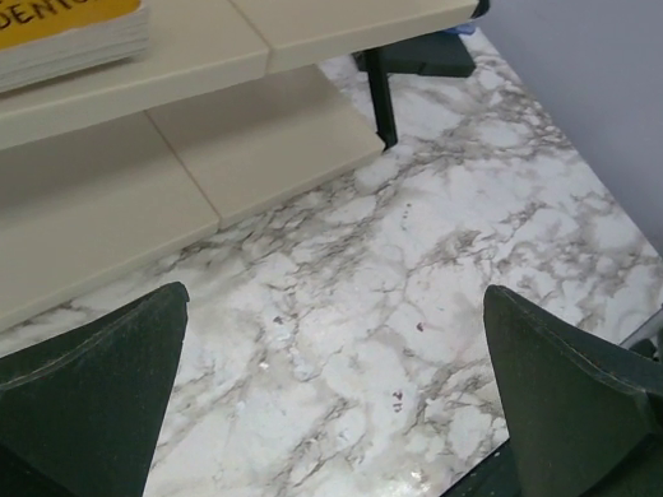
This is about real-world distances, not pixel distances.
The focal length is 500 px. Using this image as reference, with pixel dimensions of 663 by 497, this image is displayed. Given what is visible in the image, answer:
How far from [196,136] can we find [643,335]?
608mm

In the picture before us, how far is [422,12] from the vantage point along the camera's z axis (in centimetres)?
39.5

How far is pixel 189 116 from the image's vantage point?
20.71 inches

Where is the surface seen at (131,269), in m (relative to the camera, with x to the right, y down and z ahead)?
(-0.171, 0.018, 0.439)

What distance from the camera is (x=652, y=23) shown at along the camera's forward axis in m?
0.669

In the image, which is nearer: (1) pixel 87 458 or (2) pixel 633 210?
(1) pixel 87 458

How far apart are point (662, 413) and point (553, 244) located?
0.656m

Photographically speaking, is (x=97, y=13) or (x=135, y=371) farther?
(x=97, y=13)

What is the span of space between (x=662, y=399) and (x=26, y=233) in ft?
1.505

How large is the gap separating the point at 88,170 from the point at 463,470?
1.463 feet

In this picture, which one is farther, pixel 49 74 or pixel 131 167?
pixel 131 167

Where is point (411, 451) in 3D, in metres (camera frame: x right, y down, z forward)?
(0.074, 0.188, 0.464)

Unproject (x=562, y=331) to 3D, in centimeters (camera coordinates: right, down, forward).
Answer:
(4.8, 1.7, 10.2)

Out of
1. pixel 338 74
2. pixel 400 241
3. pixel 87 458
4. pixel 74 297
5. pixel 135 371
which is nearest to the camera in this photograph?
pixel 87 458

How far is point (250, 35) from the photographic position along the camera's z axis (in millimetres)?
312

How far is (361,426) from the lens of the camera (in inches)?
18.08

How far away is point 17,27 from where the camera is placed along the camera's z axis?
0.216 m

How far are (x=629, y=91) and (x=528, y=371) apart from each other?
783 millimetres

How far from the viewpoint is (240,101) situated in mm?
560

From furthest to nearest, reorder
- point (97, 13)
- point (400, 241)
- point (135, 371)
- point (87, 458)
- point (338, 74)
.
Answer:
point (338, 74) → point (400, 241) → point (97, 13) → point (135, 371) → point (87, 458)

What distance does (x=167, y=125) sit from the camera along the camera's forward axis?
51.1 centimetres

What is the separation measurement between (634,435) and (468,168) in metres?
0.640

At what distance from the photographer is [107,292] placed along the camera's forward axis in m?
0.440
